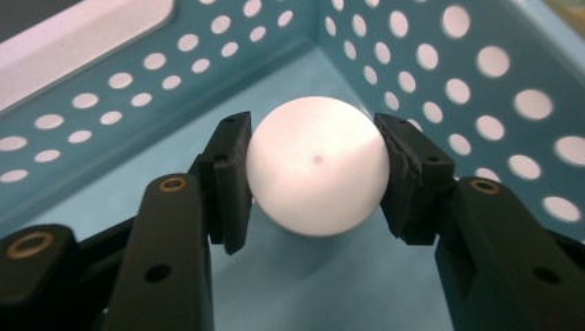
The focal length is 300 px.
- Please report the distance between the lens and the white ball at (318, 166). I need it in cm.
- 7.6 centimetres
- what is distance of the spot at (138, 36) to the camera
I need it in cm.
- 10.7 centimetres
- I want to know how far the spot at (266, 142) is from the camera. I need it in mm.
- 79 millimetres
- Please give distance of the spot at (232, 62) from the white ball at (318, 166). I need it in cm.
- 8.9 centimetres
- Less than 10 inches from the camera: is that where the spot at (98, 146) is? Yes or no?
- yes
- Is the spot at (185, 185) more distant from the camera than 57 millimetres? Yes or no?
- yes
